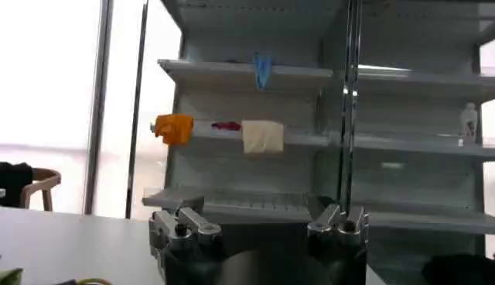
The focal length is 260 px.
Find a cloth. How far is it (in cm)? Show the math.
Location: (261, 132)
Edge pixels: (242, 137), (283, 137)
Size in pixels = 283 − 242 = 41 px
True size ≈ 19.6 cm
Distance = focal length × true size ÷ size in pixels = 260 × 19.6 ÷ 41 = 124.3 cm
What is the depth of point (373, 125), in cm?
153.1
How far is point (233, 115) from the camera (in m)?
1.636
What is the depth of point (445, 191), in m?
1.529
